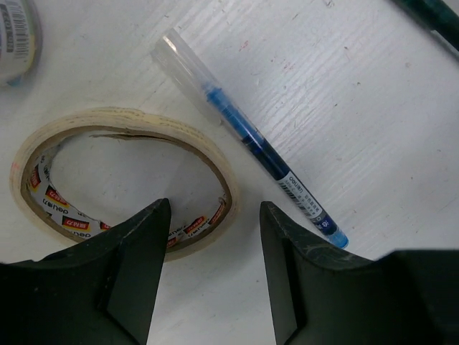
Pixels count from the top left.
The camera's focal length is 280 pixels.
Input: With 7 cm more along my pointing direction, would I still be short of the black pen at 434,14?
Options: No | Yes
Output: No
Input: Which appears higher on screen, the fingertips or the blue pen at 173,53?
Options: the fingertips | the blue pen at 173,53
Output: the blue pen at 173,53
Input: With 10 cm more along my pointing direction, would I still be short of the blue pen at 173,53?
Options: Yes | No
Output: No
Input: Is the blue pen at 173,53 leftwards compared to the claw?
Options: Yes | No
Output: Yes
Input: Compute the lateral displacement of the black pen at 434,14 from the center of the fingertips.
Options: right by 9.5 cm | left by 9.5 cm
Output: right by 9.5 cm
